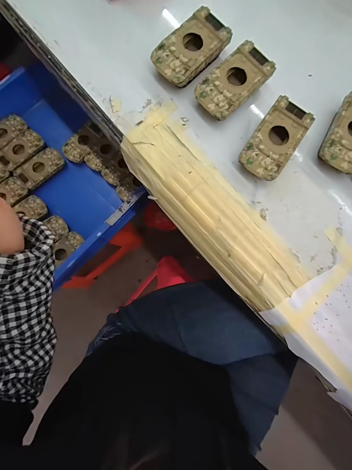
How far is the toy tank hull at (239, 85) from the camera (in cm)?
25.3
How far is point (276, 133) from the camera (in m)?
0.235
